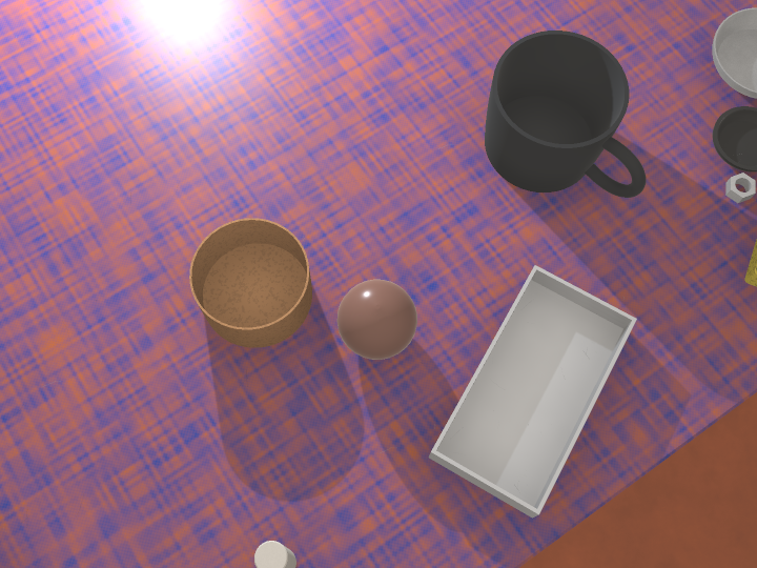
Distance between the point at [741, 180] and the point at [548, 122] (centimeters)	15.7
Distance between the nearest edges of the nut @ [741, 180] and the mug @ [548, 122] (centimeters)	8.6
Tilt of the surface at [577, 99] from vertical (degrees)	5
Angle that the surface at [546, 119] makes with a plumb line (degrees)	90
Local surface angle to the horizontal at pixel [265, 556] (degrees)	0
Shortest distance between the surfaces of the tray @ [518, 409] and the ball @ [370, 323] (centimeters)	4.9
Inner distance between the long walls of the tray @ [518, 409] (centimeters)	7.6
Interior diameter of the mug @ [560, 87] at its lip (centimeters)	9.2
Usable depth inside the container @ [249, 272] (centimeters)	4.2
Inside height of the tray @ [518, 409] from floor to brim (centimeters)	2.1
